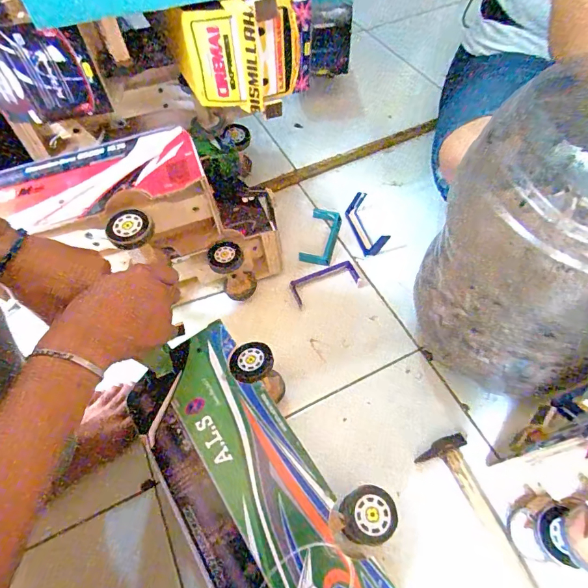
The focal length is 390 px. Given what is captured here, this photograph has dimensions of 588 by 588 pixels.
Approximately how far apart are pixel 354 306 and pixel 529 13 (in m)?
0.51

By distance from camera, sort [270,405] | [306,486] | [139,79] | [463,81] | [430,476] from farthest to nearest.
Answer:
[463,81], [139,79], [430,476], [270,405], [306,486]

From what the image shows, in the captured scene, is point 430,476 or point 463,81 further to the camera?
point 463,81

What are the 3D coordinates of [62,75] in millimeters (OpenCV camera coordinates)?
(-262, -247, 446)

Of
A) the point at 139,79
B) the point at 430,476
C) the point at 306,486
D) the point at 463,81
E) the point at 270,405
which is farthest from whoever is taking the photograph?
the point at 463,81

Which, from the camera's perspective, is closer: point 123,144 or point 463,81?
point 123,144

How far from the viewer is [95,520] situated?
1.555 feet

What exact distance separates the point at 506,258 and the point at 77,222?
1.520 ft

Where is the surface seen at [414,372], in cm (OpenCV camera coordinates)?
(16.8, 11.0, 55.2)

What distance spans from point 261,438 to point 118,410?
22.6 cm

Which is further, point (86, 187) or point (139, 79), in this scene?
point (139, 79)

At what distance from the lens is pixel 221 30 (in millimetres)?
422

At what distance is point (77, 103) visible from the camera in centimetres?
47.4

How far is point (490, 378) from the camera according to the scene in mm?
469

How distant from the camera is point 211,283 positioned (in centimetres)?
62.2

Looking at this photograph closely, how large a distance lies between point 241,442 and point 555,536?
30.9 cm

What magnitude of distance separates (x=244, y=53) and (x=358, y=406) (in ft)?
1.48

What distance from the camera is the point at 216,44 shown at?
43.7cm

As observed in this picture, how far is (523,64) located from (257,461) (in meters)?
0.73

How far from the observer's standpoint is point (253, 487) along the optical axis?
15.22 inches

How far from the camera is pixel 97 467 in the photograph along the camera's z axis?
49.0cm

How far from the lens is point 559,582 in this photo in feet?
1.32

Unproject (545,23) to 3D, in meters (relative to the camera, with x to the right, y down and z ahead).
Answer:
(0.367, -0.396, 0.575)
